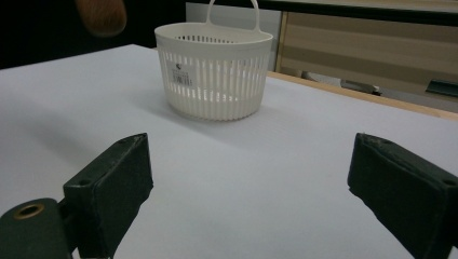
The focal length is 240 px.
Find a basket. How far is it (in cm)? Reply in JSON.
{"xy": [214, 56], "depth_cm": 26.0}
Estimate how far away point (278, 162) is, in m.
0.24
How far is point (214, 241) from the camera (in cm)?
16.7
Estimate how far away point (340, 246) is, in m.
0.17
